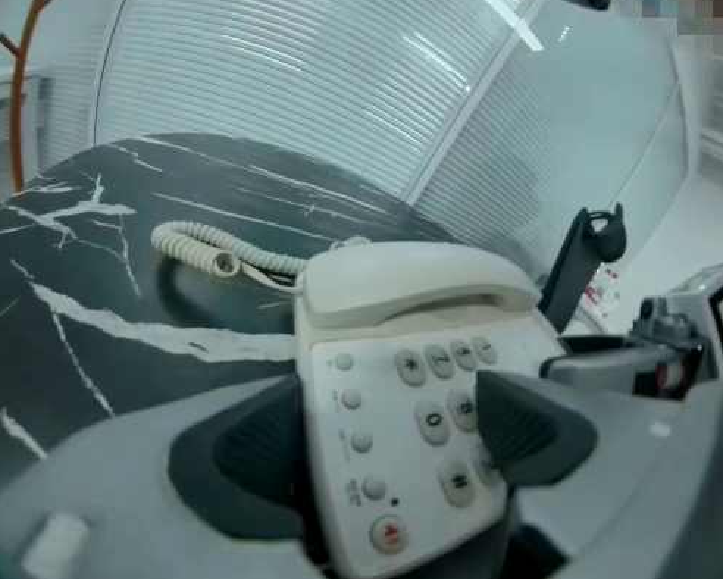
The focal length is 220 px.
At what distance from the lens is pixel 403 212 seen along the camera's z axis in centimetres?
51.3

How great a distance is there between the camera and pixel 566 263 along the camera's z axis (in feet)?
1.629

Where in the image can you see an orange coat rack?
(19, 81)

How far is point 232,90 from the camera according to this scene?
1.275 ft

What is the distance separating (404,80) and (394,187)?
307mm

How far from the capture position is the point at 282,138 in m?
0.494

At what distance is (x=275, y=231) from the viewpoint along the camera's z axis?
21.2 centimetres

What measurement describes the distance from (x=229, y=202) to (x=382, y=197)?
0.396 m

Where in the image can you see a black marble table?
[63,263]

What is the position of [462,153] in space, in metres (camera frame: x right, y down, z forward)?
(0.307, -0.417, 0.567)

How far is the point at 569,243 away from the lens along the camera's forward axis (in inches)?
18.82

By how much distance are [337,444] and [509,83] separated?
868 millimetres

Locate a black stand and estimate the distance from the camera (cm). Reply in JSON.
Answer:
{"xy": [578, 263], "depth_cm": 52.1}

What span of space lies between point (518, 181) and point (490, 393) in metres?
0.877

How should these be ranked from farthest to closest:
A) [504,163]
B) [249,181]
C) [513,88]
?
[504,163] > [513,88] > [249,181]

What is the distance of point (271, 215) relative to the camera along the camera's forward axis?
229 mm

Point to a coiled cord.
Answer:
(204, 254)

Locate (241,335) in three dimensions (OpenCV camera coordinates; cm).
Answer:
(-6.8, 2.7, 11.8)

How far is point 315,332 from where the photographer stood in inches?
4.05

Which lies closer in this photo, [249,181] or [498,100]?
[249,181]

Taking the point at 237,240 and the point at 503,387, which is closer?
the point at 503,387
